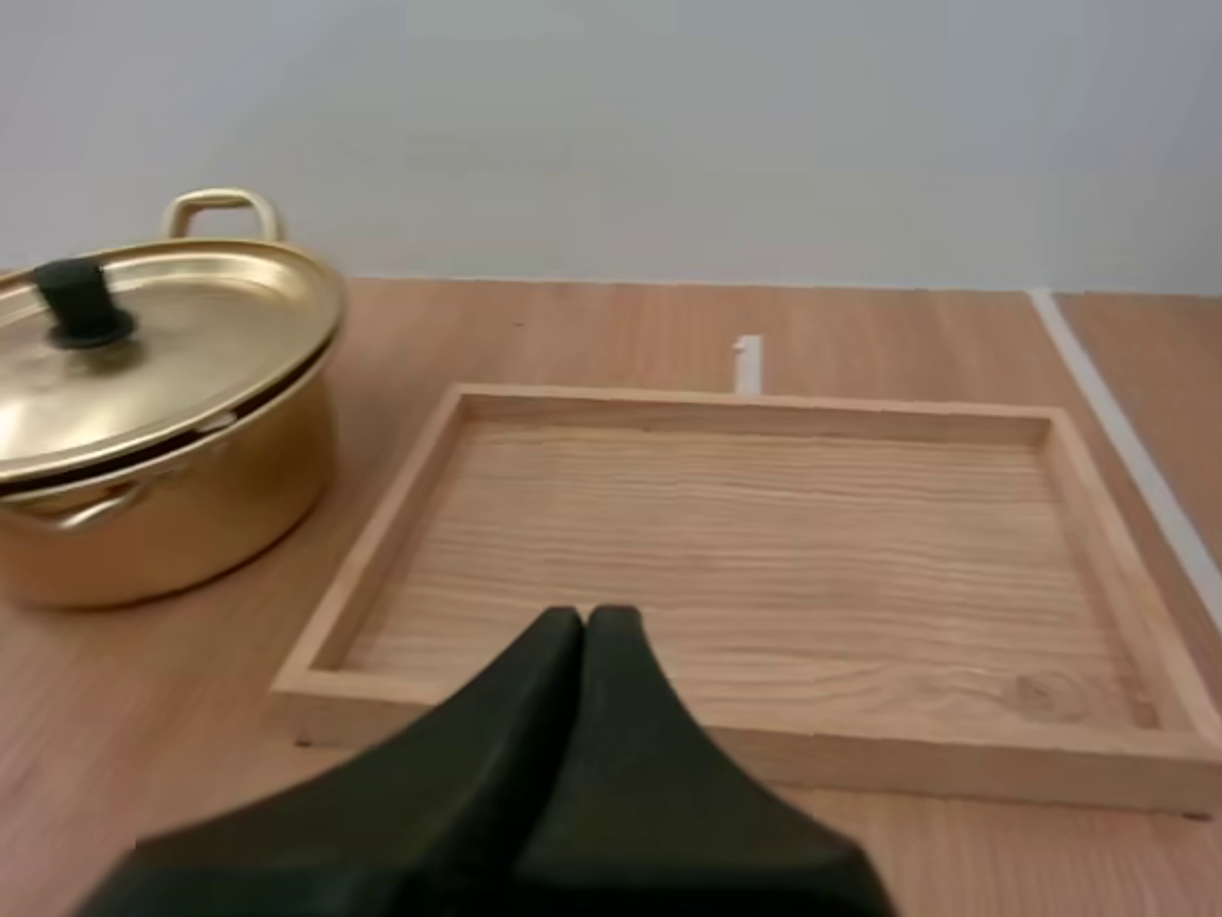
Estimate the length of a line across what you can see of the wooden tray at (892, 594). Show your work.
Physical size ~ 25.9 cm
Opposite edges: (349, 556), (1164, 613)
Size in pixels = sqrt((1164 - 349)**2 + (613 - 556)**2) = 817 px
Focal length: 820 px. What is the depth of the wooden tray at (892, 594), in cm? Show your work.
Distance = focal length * physical size / size in pixels = 820 * 25.9 / 817 = 26.0 cm
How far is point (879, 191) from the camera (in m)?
0.45
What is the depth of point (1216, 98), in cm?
41.0
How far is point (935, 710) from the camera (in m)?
0.24
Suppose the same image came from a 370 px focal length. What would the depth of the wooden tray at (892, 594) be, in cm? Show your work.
Distance = focal length * physical size / size in pixels = 370 * 25.9 / 817 = 11.7 cm
